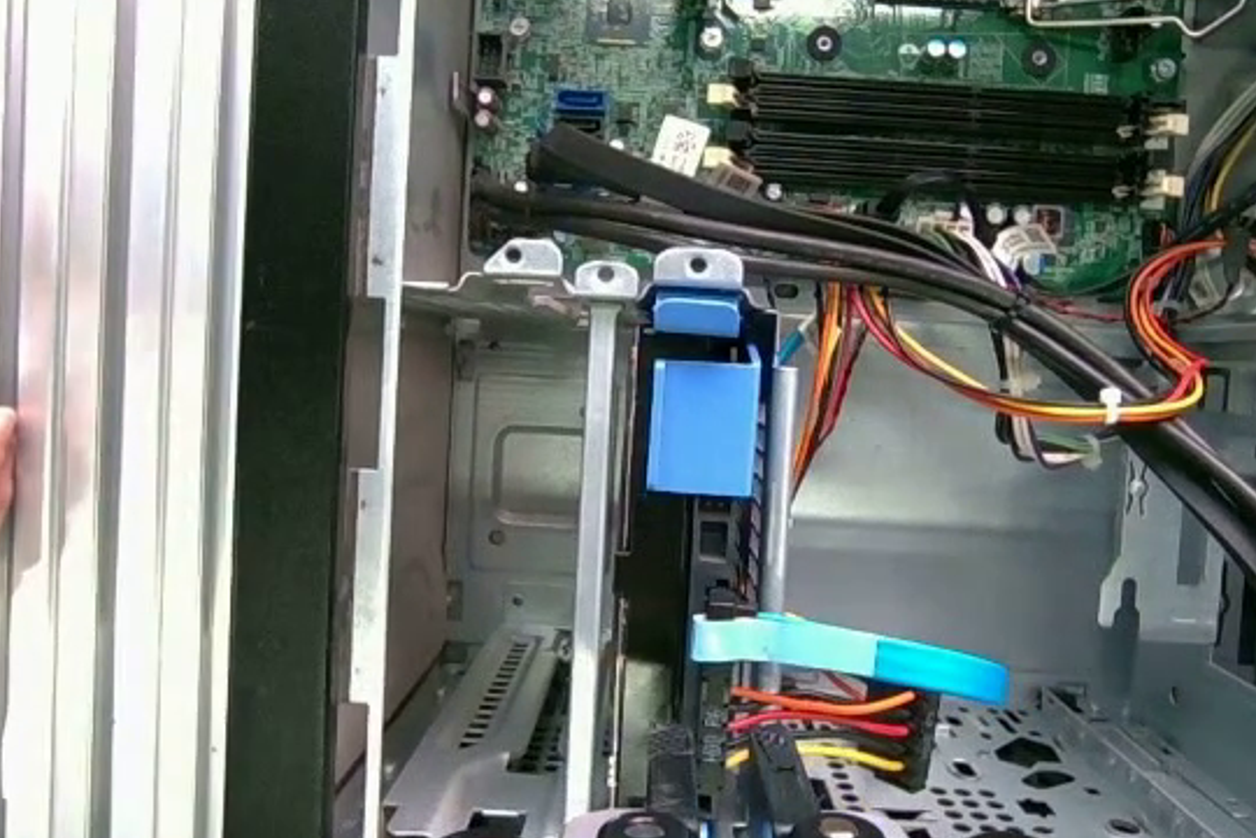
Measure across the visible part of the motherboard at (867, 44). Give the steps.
Physical size ≈ 24.6 cm
Edges: (477, 21), (1180, 63)
Size in the image = sqrt((1180 - 477)^2 + (63 - 21)^2) = 704 px
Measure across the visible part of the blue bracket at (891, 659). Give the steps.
Physical size ≈ 6.4 cm
Edges: (694, 632), (1008, 676)
Size in the image = sqrt((1008 - 694)^2 + (676 - 632)^2) = 317 px
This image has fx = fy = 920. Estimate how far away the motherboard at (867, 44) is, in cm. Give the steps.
Distance = focal length * physical size / size in the image = 920 * 24.6 / 704 = 32.1 cm
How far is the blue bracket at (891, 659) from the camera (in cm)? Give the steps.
Distance = focal length * physical size / size in the image = 920 * 6.4 / 317 = 18.6 cm
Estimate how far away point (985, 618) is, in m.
0.345
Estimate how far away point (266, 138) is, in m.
0.163
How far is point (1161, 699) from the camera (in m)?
0.314
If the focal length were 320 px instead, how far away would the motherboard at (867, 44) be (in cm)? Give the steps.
Distance = focal length * physical size / size in the image = 320 * 24.6 / 704 = 11.2 cm
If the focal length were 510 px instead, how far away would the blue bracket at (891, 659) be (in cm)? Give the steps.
Distance = focal length * physical size / size in the image = 510 * 6.4 / 317 = 10.3 cm
